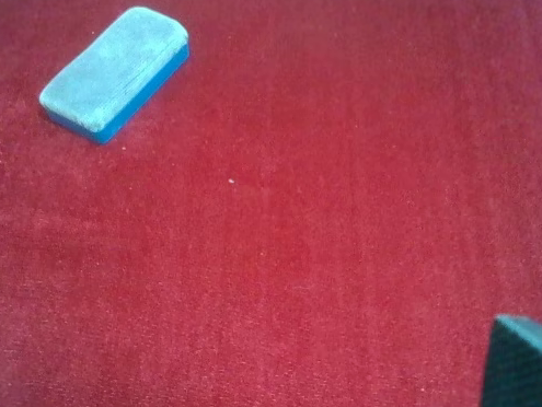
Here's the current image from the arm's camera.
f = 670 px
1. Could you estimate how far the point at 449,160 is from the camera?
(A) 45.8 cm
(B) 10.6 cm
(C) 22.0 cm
A
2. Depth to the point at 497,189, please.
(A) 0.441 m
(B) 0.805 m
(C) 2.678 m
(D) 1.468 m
A
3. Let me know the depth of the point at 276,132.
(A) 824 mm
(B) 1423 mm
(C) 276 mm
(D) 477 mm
D
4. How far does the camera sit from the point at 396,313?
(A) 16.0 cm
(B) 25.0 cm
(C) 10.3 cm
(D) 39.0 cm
D
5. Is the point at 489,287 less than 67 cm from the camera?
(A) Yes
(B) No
A
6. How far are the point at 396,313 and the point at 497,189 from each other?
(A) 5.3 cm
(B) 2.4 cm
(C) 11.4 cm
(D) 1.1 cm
C
